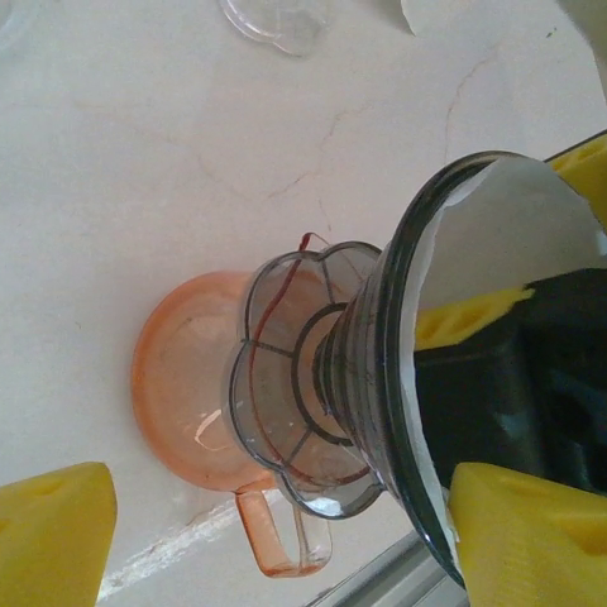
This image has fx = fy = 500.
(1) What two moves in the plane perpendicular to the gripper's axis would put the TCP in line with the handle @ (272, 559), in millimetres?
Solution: left by 3, then down by 114
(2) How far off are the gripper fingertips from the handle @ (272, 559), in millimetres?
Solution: 134
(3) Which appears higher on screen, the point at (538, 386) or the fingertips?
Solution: the point at (538, 386)
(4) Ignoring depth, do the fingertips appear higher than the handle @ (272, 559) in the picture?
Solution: yes
